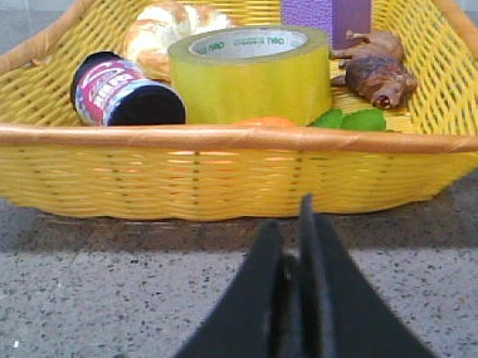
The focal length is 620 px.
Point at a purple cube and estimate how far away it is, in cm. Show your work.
Location: (327, 3)
Edges: (281, 5), (372, 8)
Size in pixels = √((372 - 281)² + (8 - 5)²) = 91 px
Real size ≈ 8.1 cm
Depth = focal length · real size / size in pixels = 620 · 8.1 / 91 = 55.2 cm
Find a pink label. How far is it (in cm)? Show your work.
Location: (125, 93)
Edges: (79, 114), (132, 64)
Size in pixels = √((132 - 79)² + (114 - 64)²) = 73 px
Real size ≈ 4.4 cm
Depth = focal length · real size / size in pixels = 620 · 4.4 / 73 = 37.4 cm
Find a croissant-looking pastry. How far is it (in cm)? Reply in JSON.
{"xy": [165, 29], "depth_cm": 49.6}
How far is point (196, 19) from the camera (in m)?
0.52
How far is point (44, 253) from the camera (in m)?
0.30
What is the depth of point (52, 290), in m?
0.27
